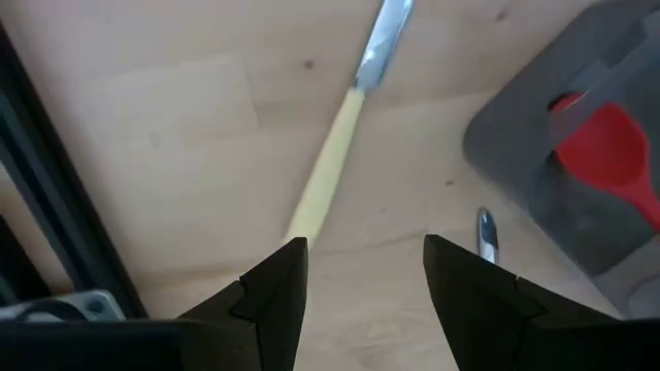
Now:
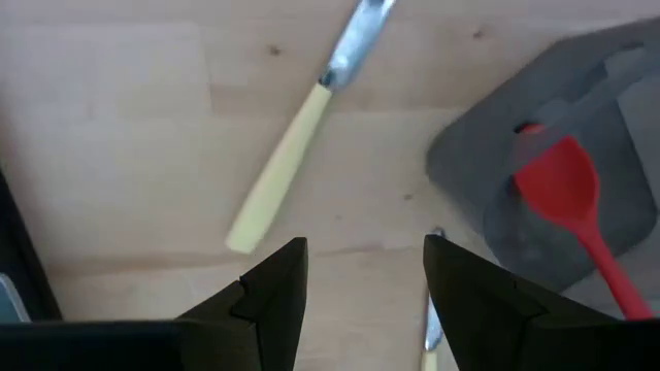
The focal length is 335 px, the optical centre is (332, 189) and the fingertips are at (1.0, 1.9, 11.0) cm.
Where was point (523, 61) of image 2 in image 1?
[551, 34]
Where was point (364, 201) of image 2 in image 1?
[408, 192]
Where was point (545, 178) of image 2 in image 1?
[588, 148]
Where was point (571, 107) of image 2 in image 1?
[610, 72]
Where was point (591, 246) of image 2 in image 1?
[647, 211]
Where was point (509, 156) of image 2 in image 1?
[547, 130]
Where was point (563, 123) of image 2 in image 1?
[600, 90]
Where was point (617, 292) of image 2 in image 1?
out of view
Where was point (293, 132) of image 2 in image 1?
[334, 136]
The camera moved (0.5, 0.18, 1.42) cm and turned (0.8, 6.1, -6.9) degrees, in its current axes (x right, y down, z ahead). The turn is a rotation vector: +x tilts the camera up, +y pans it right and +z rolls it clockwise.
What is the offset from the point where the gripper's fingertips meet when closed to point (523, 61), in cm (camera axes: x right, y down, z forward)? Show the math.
In image 1: (551, 34)
Lens distortion: small
With the camera's turn undone = (551, 34) rotated by (-0.8, -6.1, 6.9) degrees = (517, 73)
Disparity in y = 73 - 61 = 12 px
Pixels from centre = 73 - 189 = -116 px
Depth = (focal length * move down - pixels from centre * move ahead) / disparity = (335 * 0.18 - (-116) * 1.42) / 12 = (60.3 - (-164.72)) / 12 = 225.02 / 12 = 18.8 cm
Right of the camera = (x - centre x) * depth / focal length = (523 - 332) * 18.8 / 335 = 10.7 cm
Down from the camera = (y - centre y) * depth / focal length = (61 - 189) * 18.8 / 335 = -7.2 cm
Offset = (right, down, depth) - fingertips = (10.7, -7.2, 18.8) - (1.0, 1.9, 11.0) = (9.7, -9.1, 7.8) cm
Would closing now pinch that exact spot? no
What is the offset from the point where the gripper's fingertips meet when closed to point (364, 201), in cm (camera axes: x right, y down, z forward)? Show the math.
In image 1: (408, 192)
Lens distortion: small
With the camera's turn undone = (408, 192) rotated by (-0.8, -6.1, 6.9) degrees = (370, 203)
Disparity in x = 370 - 364 = 6 px, too small to triangulate
Depth by eye ~ 21.5 cm
Right of the camera = (x - centre x) * depth / focal length = (364 - 332) * 21.5 / 335 = 2.1 cm
Down from the camera = (y - centre y) * depth / focal length = (201 - 189) * 21.5 / 335 = 0.8 cm
Offset = (right, down, depth) - fingertips = (2.1, 0.8, 21.5) - (1.0, 1.9, 11.0) = (1.1, -1.1, 10.5) cm
Would closing now pinch that exact spot? no
